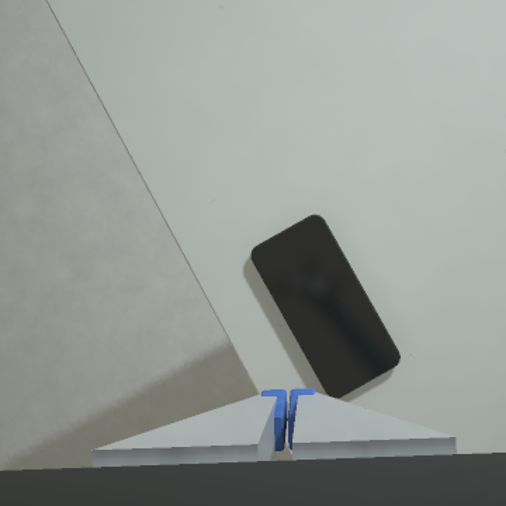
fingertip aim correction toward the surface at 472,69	Right: 16.4 centimeters, up: 21.0 centimeters.
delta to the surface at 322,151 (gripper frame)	Right: 2.2 centimeters, up: 13.2 centimeters, forward: 30.1 centimeters.
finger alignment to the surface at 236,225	Left: 5.9 centimeters, up: 6.2 centimeters.
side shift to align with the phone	Right: 2.4 centimeters.
